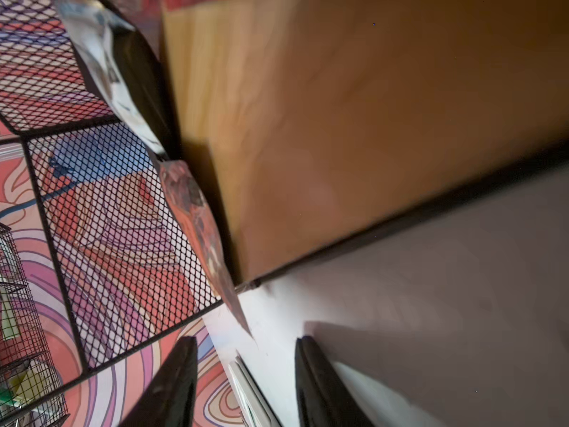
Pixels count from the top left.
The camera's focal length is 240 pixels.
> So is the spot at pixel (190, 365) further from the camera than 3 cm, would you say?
yes
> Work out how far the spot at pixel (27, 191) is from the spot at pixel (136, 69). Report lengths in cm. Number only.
67.8
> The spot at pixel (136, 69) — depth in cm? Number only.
7.0
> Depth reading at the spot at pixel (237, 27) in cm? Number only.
4.3
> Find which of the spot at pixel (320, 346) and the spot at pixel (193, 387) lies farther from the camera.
spot at pixel (320, 346)
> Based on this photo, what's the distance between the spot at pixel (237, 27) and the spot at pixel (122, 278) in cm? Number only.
61.1
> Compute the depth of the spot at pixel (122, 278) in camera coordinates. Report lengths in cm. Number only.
50.4
